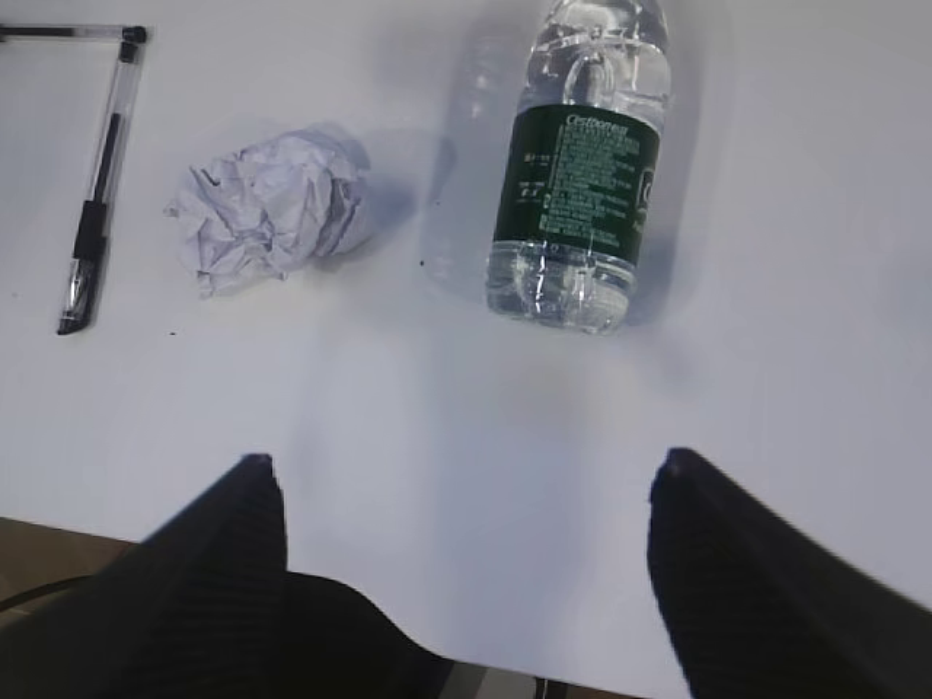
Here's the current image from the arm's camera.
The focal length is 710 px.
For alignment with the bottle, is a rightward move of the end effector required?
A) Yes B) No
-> A
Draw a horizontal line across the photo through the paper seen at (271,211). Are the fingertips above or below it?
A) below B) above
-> A
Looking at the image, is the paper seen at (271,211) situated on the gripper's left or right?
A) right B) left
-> B
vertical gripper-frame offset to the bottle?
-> 1.2 cm up
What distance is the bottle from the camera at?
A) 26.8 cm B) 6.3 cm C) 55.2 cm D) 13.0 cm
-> A
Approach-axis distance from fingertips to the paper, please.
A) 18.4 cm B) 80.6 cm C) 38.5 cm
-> A
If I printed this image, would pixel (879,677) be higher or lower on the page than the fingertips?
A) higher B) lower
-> B
